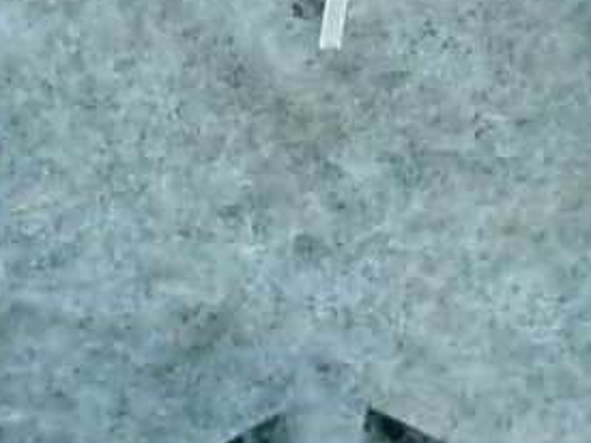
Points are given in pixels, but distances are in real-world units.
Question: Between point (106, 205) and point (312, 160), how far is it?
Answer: That's roughly 1.2 in.

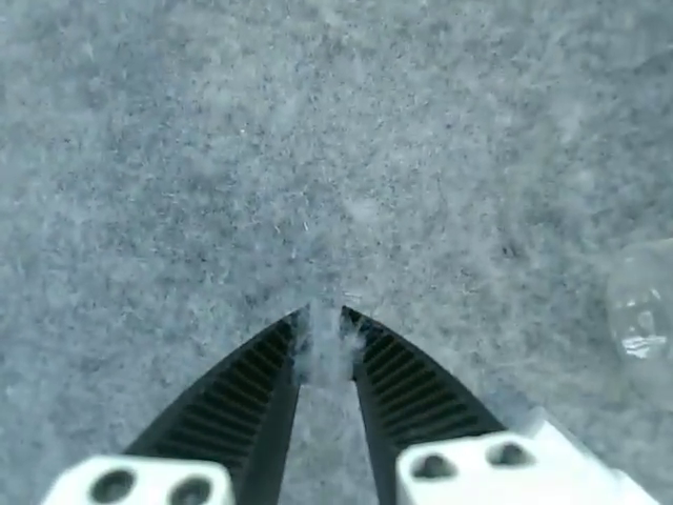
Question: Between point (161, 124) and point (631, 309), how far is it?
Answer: That's roughly 6.3 in.

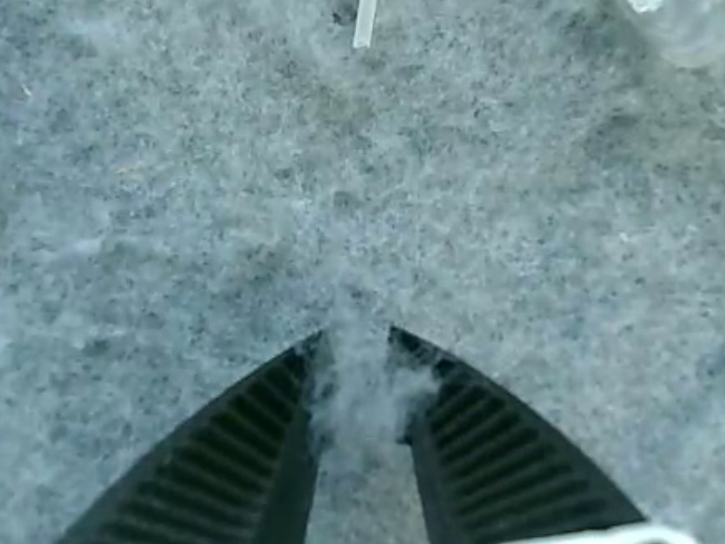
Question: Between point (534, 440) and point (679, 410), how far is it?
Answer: That's roughly 1.4 in.

